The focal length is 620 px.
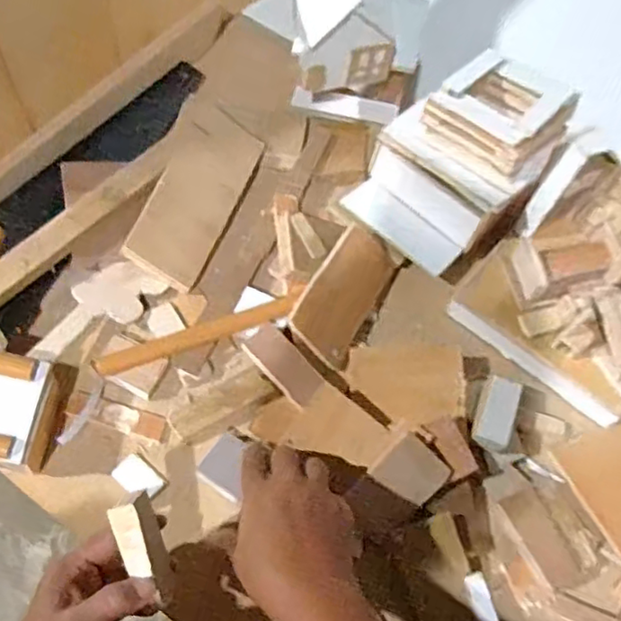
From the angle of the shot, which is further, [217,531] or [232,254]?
[232,254]

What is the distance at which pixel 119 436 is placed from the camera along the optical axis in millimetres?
508

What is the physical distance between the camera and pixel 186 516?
482mm

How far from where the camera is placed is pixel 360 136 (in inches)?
26.21

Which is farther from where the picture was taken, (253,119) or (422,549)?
(253,119)

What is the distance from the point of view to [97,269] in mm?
573

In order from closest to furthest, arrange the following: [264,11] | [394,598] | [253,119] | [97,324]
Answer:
[394,598], [97,324], [253,119], [264,11]

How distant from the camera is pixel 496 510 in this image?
1.686 feet

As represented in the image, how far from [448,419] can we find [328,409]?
0.320ft

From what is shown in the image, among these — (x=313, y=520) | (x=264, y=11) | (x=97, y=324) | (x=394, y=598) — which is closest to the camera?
(x=313, y=520)

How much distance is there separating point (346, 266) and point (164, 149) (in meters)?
0.208

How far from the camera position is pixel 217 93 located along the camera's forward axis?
2.415 ft

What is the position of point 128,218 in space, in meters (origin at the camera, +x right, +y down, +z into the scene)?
(-0.173, -0.084, 0.590)

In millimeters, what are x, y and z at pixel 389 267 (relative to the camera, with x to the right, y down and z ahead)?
(70, -35, 622)

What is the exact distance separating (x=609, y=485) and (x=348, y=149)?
0.389 meters

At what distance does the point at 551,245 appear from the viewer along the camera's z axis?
658 mm

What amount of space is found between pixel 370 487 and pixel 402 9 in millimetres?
461

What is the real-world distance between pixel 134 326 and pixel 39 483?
0.166 metres

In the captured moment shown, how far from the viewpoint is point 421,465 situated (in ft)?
1.640

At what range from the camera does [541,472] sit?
0.538m

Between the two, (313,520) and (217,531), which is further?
(217,531)

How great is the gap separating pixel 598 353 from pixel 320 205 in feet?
0.944

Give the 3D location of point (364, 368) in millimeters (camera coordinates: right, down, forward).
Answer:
(45, 55, 566)
